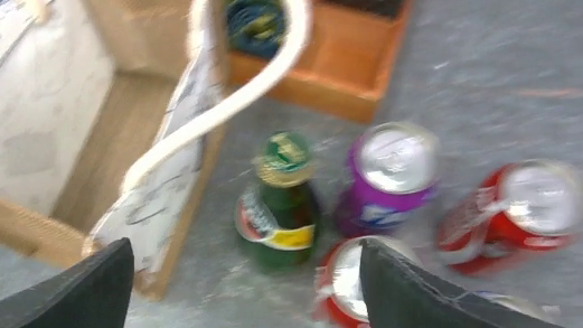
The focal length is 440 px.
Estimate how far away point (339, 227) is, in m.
0.383
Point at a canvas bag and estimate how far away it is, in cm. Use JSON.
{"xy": [90, 71], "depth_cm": 39.5}
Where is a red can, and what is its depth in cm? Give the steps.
Location: (523, 214)
Endpoints: (495, 171), (525, 257)
Size in the image = sqrt((525 - 495)**2 + (257 - 171)**2) = 91 px
Physical size ~ 6.1 cm
Depth = focal length * physical size / size in the image = 440 * 6.1 / 91 = 29.5 cm
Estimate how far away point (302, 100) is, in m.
0.428
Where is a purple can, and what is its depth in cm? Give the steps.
Location: (393, 157)
Endpoints: (351, 173), (435, 192)
Size in the image = sqrt((435 - 351)**2 + (192 - 173)**2) = 86 px
Physical size ~ 5.9 cm
Depth = focal length * physical size / size in the image = 440 * 5.9 / 86 = 30.2 cm
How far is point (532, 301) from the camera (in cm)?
36.6
